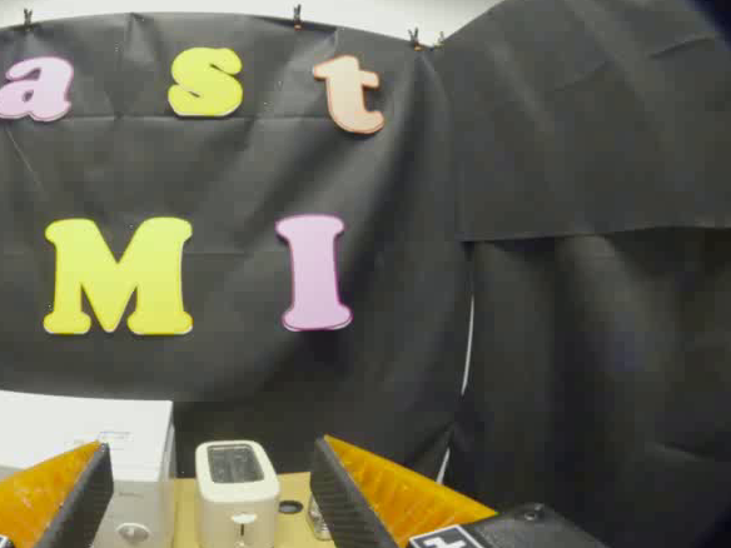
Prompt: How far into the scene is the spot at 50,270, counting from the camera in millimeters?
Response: I'd say 701 millimeters.

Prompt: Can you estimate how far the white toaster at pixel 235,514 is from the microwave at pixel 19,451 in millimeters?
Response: Just about 337 millimeters.

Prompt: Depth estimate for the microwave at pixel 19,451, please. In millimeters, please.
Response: 328 millimeters.

